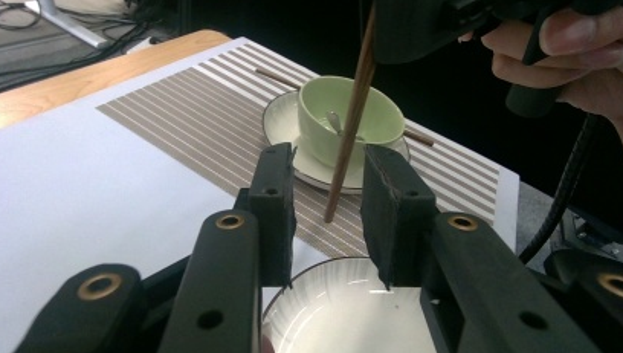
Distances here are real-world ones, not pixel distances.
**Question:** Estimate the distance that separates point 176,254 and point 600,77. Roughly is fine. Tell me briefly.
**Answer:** About 30 cm apart.

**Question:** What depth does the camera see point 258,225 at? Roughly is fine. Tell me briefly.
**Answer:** About 8 cm from the camera.

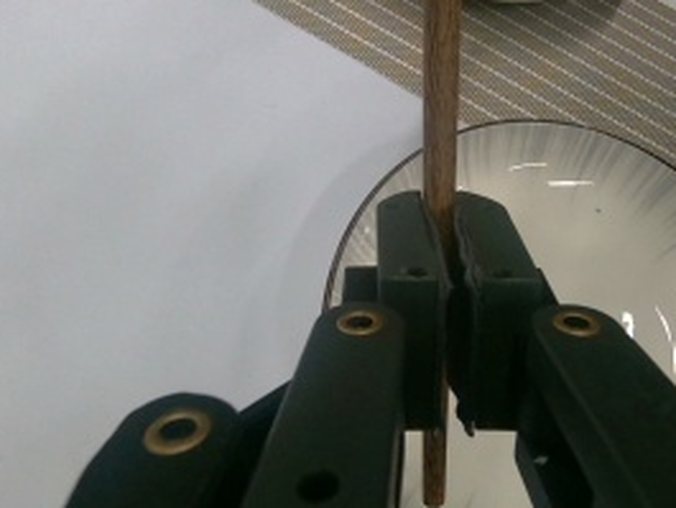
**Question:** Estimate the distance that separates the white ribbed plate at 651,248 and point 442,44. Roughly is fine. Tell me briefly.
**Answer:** About 19 cm apart.

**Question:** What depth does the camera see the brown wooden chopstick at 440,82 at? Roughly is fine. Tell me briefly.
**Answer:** About 9 cm from the camera.

